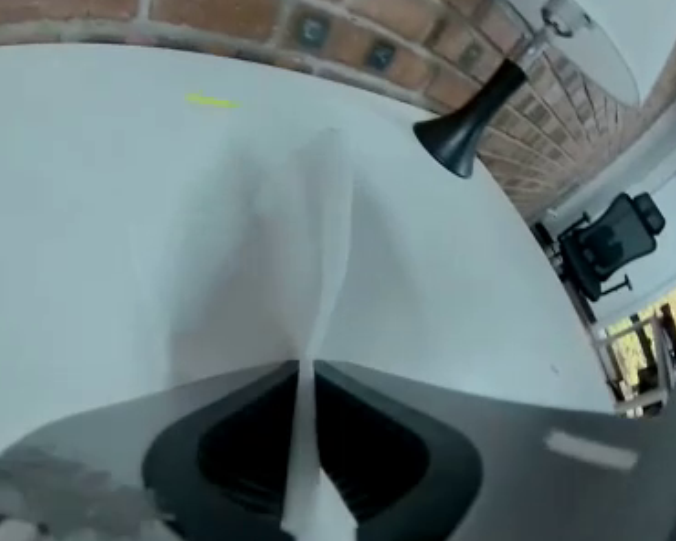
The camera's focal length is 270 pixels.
The tissue at [316, 238] lies at roughly 0.156 metres from the camera.
How much farther the surface at [359, 236] is than the surface at [232, 364] from the camera: 0.054 metres.
Comparing the surface at [103, 309] with the surface at [134, 176], the nearer to the camera is the surface at [103, 309].
